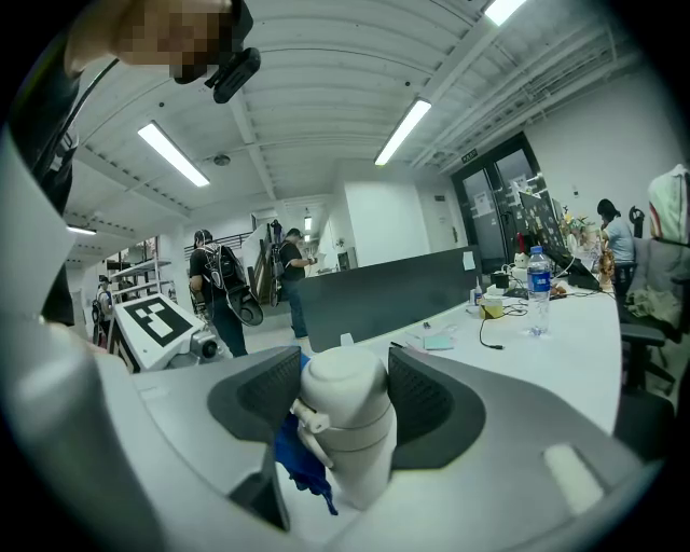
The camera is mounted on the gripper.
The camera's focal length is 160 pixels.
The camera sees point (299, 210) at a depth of 13 ft.
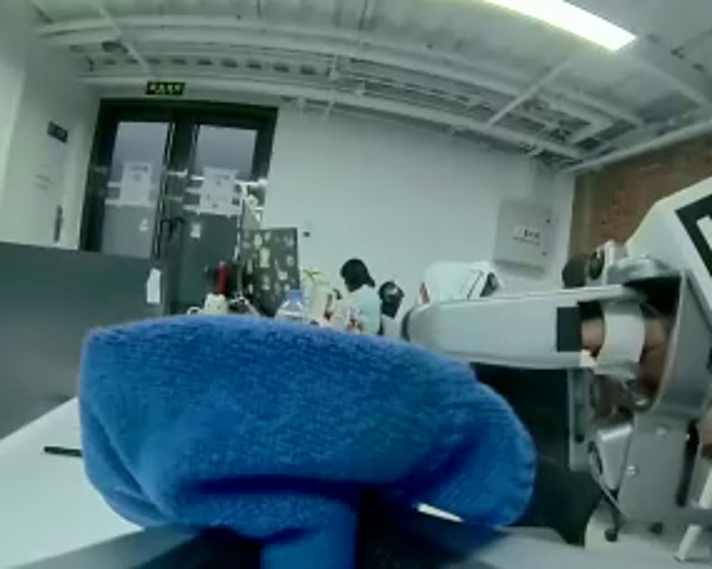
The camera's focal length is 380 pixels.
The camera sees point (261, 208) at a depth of 12 ft.
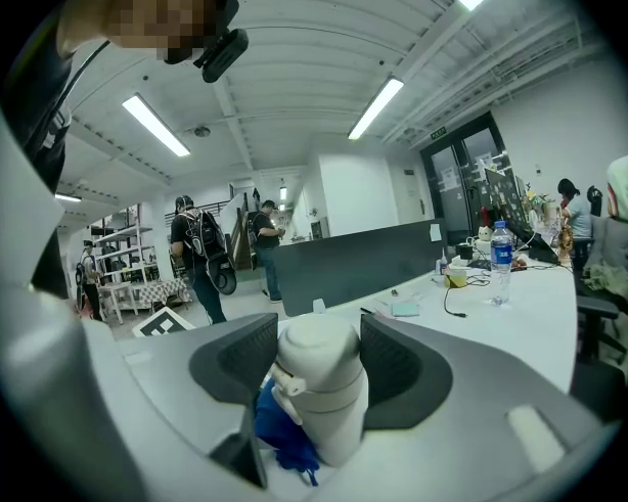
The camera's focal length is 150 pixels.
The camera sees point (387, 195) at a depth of 9 ft.
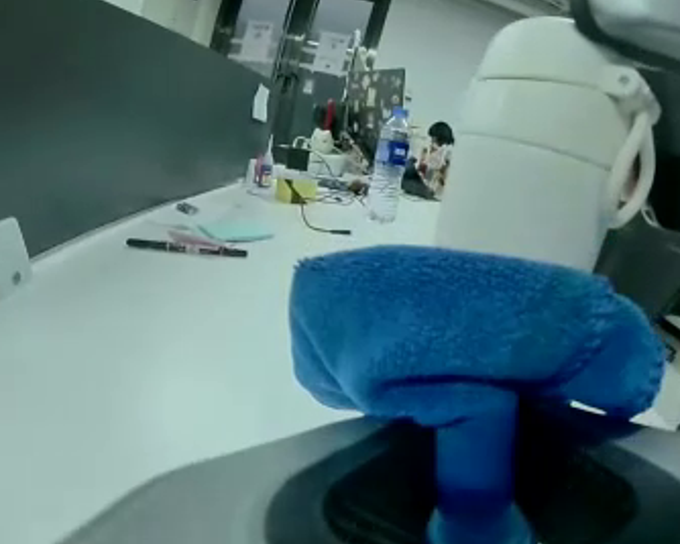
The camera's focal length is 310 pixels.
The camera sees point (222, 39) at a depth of 11 ft.
